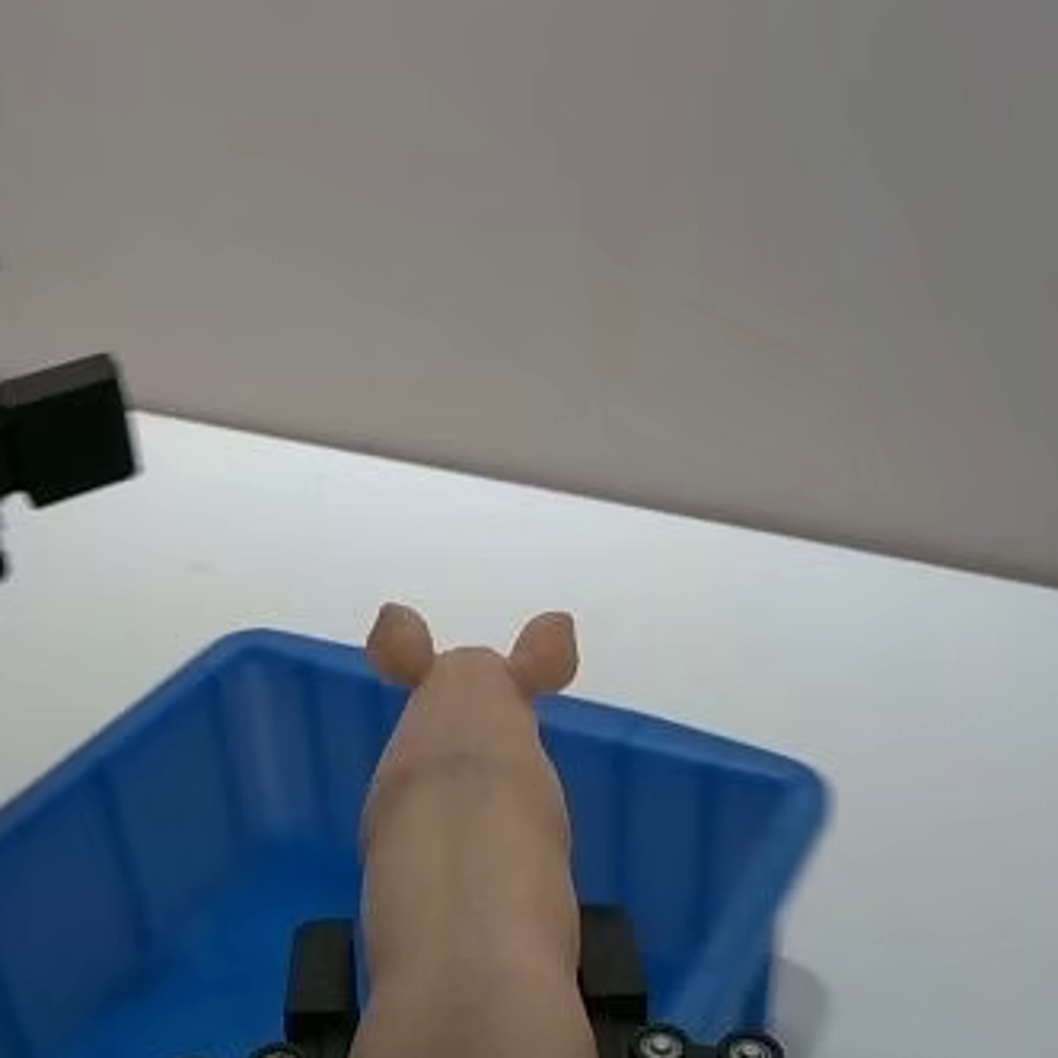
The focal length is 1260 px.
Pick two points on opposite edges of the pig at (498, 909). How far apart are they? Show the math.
Physical size ≈ 2.5 cm
Opposite edges: (361, 909), (575, 909)
Size in the image = 575 - 361 = 214 px
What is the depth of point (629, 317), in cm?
55.4
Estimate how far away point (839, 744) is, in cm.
42.4
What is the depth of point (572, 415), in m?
0.594
